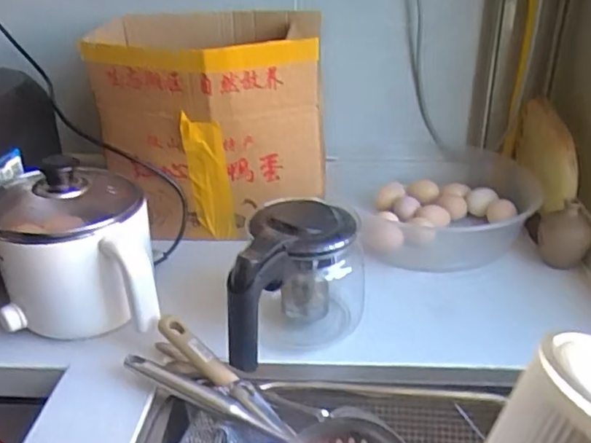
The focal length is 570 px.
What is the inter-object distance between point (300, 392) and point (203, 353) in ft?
0.333

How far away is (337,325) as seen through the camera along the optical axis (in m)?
0.626

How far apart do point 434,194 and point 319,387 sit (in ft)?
1.336

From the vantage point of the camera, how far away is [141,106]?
0.683m

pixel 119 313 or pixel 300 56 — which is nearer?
pixel 119 313

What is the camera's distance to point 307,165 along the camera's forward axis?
0.727m

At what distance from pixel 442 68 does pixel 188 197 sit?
445mm

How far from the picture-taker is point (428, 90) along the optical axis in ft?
2.927

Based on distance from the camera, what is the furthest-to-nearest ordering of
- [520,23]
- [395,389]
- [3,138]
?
[520,23]
[3,138]
[395,389]

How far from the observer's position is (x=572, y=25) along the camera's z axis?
77.2cm

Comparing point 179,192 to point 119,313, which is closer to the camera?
point 119,313

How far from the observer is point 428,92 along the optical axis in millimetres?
894

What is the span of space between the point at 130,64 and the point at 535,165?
22.22 inches

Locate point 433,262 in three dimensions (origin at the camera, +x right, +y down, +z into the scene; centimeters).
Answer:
(17.7, 5.3, 73.5)

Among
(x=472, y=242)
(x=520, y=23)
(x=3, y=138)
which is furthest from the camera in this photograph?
(x=520, y=23)

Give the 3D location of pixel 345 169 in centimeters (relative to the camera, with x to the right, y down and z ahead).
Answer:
(8.1, -8.4, 92.1)

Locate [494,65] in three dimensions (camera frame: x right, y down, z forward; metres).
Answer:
(0.304, -0.239, 0.875)

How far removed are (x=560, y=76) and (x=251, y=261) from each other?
0.573 metres

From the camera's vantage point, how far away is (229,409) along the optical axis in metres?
0.508

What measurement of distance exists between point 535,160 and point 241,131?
1.407 ft

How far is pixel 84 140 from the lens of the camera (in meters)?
0.718

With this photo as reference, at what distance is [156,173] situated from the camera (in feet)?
2.388

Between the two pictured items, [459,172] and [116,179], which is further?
[459,172]
